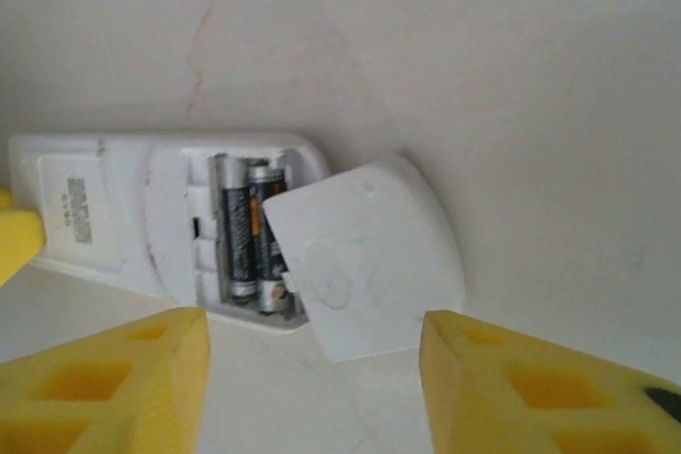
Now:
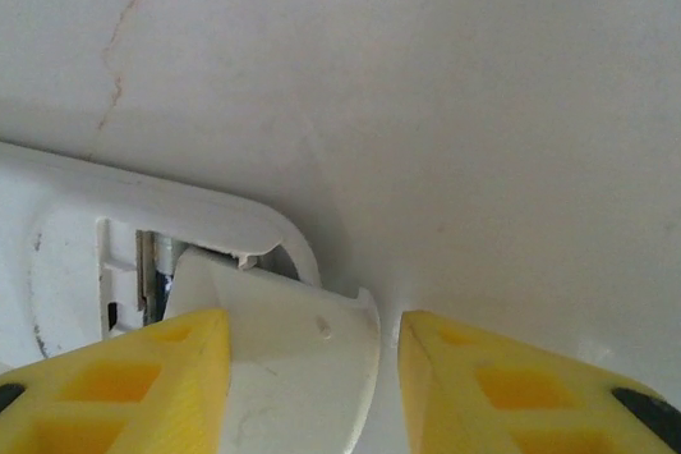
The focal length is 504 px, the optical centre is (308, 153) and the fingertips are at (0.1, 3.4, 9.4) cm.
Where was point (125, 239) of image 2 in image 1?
[201, 166]
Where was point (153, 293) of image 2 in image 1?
[222, 207]
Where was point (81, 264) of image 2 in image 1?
[174, 189]
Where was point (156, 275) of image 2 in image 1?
[222, 192]
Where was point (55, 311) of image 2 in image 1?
[160, 231]
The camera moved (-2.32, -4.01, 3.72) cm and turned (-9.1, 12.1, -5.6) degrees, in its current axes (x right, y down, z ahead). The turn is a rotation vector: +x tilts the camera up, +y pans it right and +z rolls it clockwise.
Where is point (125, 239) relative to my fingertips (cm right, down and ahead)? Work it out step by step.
In image 1: (201, 166)
Lens distortion: small
Without the rotation = (201, 166) rotated by (9.1, -12.1, 5.6) degrees = (84, 66)
Shift in y = 66 - 239 = -173 px
Pixels from centre = 66 - 153 = -87 px
Depth = (focal length * move down - pixels from centre * move ahead) / shift = (504 * (-4.01) - (-87) * 3.72) / (-173) = (-2021.04 - (-323.64)) / (-173) = -1697.4 / (-173) = 9.8 cm
Right of the camera = (x - centre x) * depth / focal length = (125 - 308) * 9.8 / 504 = -3.6 cm
Down from the camera = (y - centre y) * depth / focal length = (239 - 153) * 9.8 / 504 = 1.7 cm
Offset = (right, down, depth) - fingertips = (-3.6, 1.7, 9.8) - (0.1, 3.4, 9.4) = (-3.7, -1.7, 0.4) cm
Would closing now pinch that exact spot? maybe
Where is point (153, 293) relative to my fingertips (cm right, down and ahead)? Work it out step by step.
In image 1: (222, 207)
Lens distortion: small
Without the rotation = (222, 207) rotated by (9.1, -12.1, 5.6) degrees = (106, 113)
Shift in y = 113 - 293 = -180 px
Pixels from centre = 113 - 153 = -40 px
Depth = (focal length * move down - pixels from centre * move ahead) / shift = (504 * (-4.01) - (-40) * 3.72) / (-180) = (-2021.04 - (-148.8)) / (-180) = -1872.24 / (-180) = 10.4 cm
Right of the camera = (x - centre x) * depth / focal length = (153 - 308) * 10.4 / 504 = -3.2 cm
Down from the camera = (y - centre y) * depth / focal length = (293 - 153) * 10.4 / 504 = 2.9 cm
Offset = (right, down, depth) - fingertips = (-3.2, 2.9, 10.4) - (0.1, 3.4, 9.4) = (-3.3, -0.5, 1.0) cm
Would closing now pinch that exact spot? maybe
